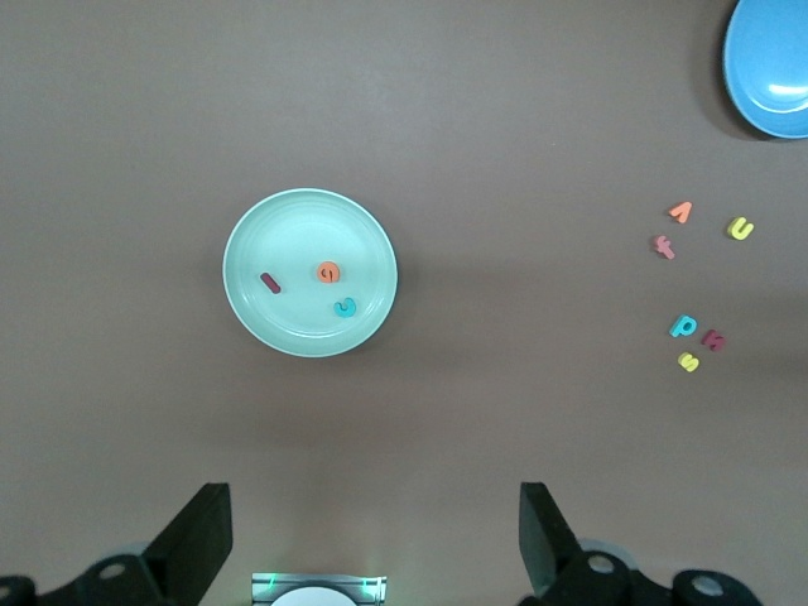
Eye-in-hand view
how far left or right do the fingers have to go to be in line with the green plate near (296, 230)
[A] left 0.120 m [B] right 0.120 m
A
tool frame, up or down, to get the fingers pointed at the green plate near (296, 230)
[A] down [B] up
B
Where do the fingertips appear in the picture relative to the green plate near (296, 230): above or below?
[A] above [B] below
B
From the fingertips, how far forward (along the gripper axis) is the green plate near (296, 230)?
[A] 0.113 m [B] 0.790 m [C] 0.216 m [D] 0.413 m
D
